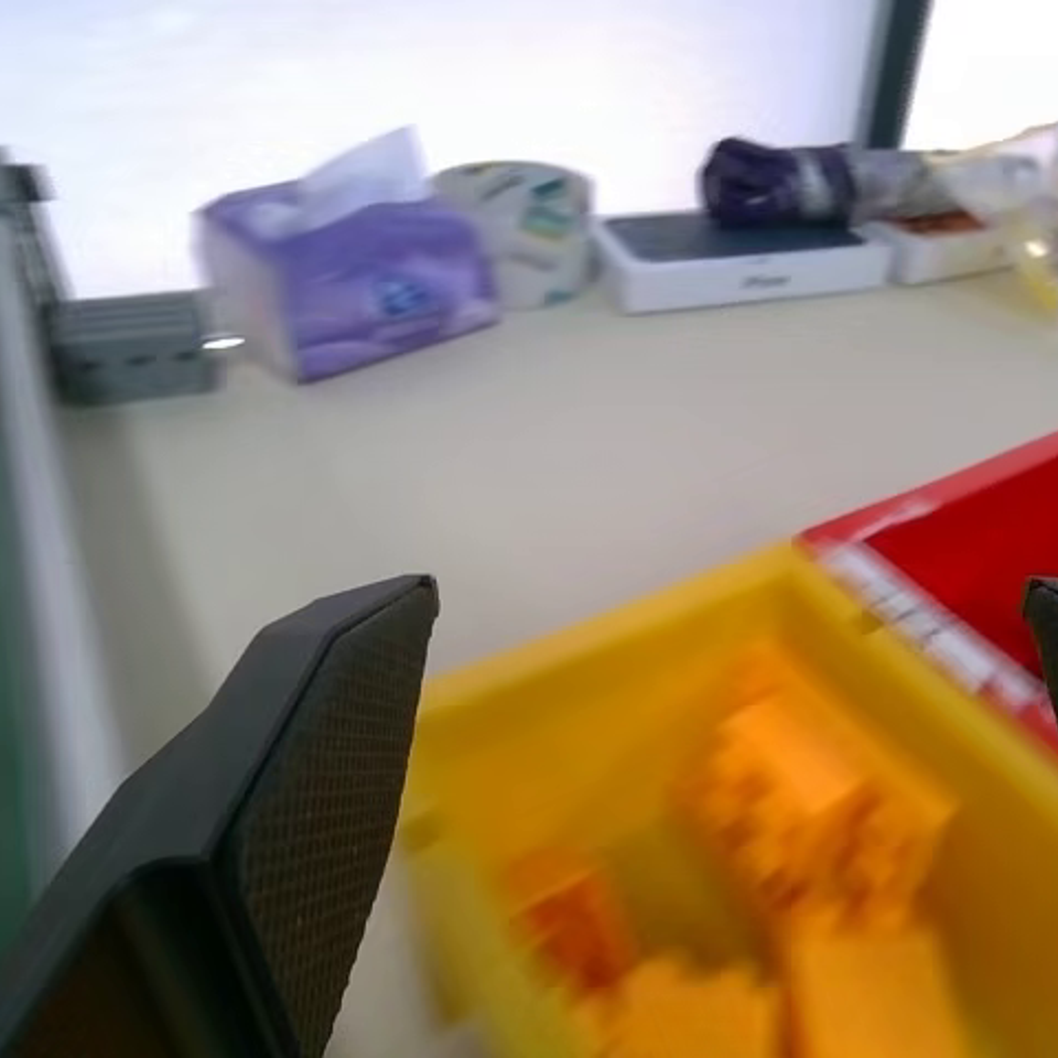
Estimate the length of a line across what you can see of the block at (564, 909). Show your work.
Real size ≈ 3.3 cm
Edge pixels: (538, 852), (601, 988)
Size in pixels = √((601 - 538)² + (988 - 852)²) = 150 px
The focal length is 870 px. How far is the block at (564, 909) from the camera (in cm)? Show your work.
Depth = focal length · real size / size in pixels = 870 · 3.3 / 150 = 19.1 cm
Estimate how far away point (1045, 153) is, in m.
0.589
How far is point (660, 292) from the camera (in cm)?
50.0
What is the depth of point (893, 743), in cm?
19.6
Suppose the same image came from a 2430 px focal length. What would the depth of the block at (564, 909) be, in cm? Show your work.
Depth = focal length · real size / size in pixels = 2430 · 3.3 / 150 = 53.5 cm
